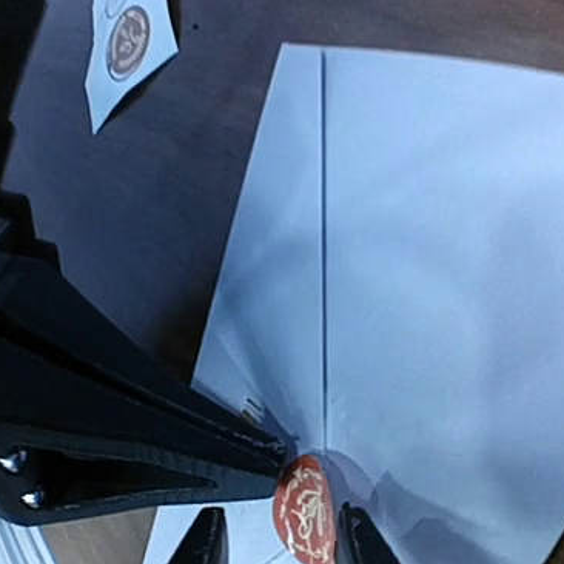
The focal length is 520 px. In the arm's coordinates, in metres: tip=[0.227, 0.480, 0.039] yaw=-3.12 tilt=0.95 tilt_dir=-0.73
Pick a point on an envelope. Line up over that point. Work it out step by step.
Envelope: pixel (461, 233)
Spot straight below the gripper: (361, 504)
Error right in the picture ≈ 0.027 m
Error up in the picture ≈ 0.059 m
Picture right, in the arm's axes = (cos(yaw), sin(yaw)) = (cos(-3.12), sin(-3.12)) = (-1.000, -0.022)
Picture up, in the arm's axes = (-sin(yaw), cos(yaw)) = (0.022, -1.000)
Move = error right × picture right + error up × picture up = 0.027 × (-1.000, -0.022) + 0.059 × (0.022, -1.000) = (-0.026, -0.060) m
New position = tip + move = (0.227, 0.480) + (-0.026, -0.060) = (0.201, 0.420) m
Length of the move = √((-0.026)² + (-0.060)²) = 0.065 m
Lined up before moving (within 0.02 m)? 0.065 ≥ 0.02, so no
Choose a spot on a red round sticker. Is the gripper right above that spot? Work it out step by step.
Red round sticker: pixel (301, 507)
Spot straight below the gripper: (361, 504)
Error right in the picture ≈ -0.017 m
Error up in the picture ≈ -0.004 m
Picture right, in the arm's axes = (cos(yaw), sin(yaw)) = (cos(-3.12), sin(-3.12)) = (-1.000, -0.022)
Picture up, in the arm's axes = (-sin(yaw), cos(yaw)) = (0.022, -1.000)
Move = error right × picture right + error up × picture up = -0.017 × (-1.000, -0.022) + (-0.004) × (0.022, -1.000) = (0.017, 0.004) m
New position = tip + move = (0.227, 0.480) + (0.017, 0.004) = (0.244, 0.484) m
Length of the move = √(0.017² + 0.004²) = 0.017 m
Lined up (within 0.02 m)? 0.017 < 0.02, so yes
